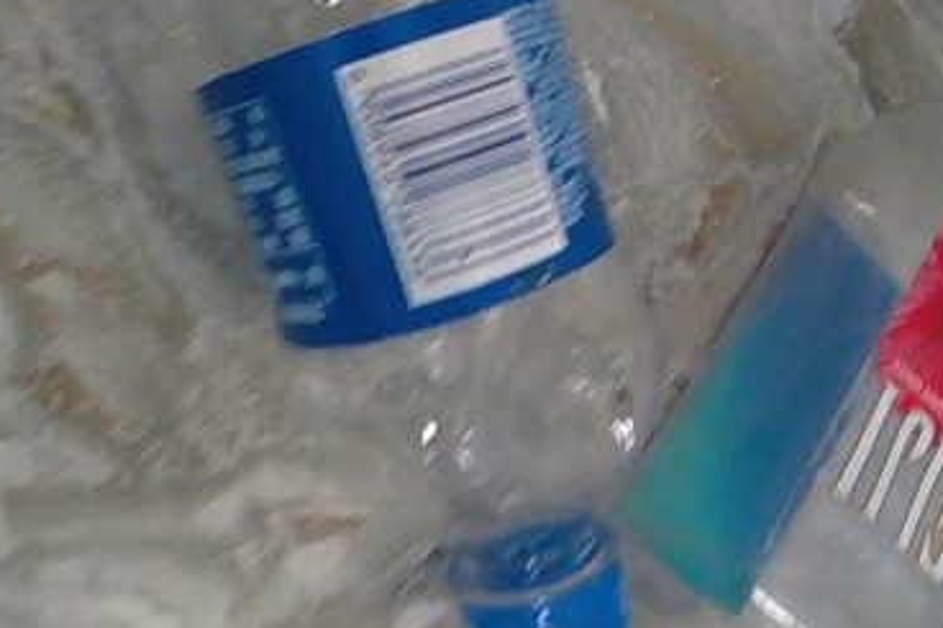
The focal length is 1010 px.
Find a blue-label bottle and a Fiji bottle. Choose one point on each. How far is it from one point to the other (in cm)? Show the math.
Blue-label bottle: pixel (411, 160), depth ~ 13.4 cm
Fiji bottle: pixel (877, 413), depth ~ 17.8 cm
Offset across the image ~ 9.0 cm
Depth offset = 17.8 - 13.4 = 4.4 cm
Distance = sqrt(offset across the image**2 + depth offset**2) = sqrt(9.0**2 + 4.4**2) = 10.0 cm
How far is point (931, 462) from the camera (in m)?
0.183
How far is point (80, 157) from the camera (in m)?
0.170
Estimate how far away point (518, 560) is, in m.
0.171
